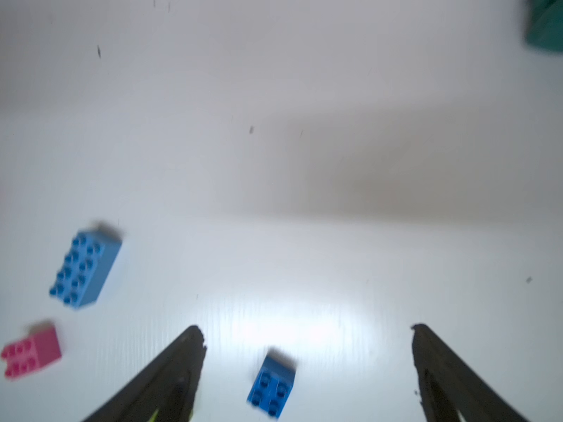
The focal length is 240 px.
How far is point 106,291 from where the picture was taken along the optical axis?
26.5 centimetres

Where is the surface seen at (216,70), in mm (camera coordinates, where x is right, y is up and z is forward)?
(-70, 146, 268)

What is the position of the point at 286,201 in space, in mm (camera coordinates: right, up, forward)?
(6, 9, 245)

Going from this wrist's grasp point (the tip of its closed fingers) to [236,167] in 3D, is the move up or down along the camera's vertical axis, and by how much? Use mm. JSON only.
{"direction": "up", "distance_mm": 92}

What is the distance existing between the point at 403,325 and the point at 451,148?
6.68 inches

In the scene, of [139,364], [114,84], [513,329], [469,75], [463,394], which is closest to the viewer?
[463,394]

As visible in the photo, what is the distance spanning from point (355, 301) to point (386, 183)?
115 mm

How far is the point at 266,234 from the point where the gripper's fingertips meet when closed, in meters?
0.154

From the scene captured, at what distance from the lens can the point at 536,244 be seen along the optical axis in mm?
207

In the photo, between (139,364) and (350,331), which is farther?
(139,364)

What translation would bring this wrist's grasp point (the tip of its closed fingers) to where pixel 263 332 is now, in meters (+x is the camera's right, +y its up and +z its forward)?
(-0.026, -0.063, 0.143)

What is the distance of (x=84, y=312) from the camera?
0.876 ft

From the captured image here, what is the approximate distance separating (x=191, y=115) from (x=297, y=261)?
187 millimetres

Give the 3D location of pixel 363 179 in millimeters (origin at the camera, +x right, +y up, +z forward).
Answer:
(85, 31, 235)

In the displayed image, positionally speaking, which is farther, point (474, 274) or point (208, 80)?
point (208, 80)

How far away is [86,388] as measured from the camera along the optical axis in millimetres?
261

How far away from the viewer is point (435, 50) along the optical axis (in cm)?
23.3

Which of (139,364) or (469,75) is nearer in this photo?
(469,75)

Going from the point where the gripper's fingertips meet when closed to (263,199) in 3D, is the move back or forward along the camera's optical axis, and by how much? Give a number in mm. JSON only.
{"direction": "forward", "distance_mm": 153}

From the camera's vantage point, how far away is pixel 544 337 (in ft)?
0.658

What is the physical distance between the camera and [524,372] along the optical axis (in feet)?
0.660

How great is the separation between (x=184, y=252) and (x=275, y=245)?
9.6 cm

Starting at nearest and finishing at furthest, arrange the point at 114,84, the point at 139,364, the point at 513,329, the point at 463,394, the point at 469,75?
the point at 463,394
the point at 513,329
the point at 469,75
the point at 139,364
the point at 114,84

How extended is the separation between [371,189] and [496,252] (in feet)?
0.432

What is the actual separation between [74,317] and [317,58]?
14.31 inches

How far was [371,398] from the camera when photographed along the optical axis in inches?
8.63

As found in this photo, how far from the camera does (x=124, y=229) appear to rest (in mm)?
268
